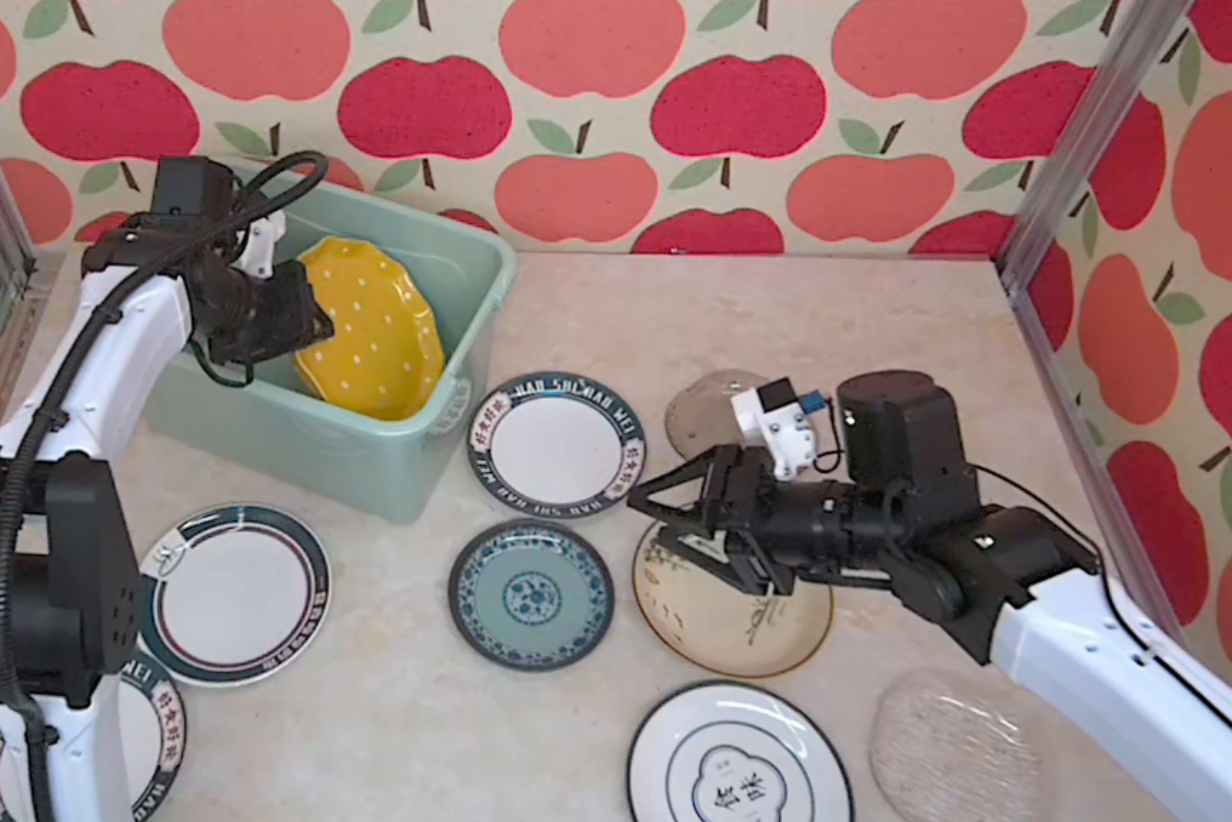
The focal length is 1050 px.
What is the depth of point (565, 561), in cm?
98.3
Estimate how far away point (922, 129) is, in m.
1.142
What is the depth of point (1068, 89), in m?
1.093
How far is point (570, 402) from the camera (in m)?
1.103
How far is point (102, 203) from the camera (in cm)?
120.9
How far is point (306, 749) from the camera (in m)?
0.882
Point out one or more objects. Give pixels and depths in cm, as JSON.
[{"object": "white plate red-green lettered rim", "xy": [543, 445], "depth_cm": 107.4}, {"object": "white plate black quatrefoil", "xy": [739, 792], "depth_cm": 84.6}, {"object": "teal patterned small plate", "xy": [532, 595], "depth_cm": 96.0}, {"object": "clear glass textured plate", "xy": [962, 762], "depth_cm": 86.9}, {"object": "white plate dark green rim", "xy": [249, 591], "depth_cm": 95.4}]
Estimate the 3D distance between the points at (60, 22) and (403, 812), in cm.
80.6
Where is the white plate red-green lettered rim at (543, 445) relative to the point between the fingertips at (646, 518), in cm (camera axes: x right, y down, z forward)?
-5.2, -3.0, 29.9
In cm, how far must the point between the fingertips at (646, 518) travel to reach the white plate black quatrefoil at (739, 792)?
25.8
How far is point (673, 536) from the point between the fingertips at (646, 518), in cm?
2.9
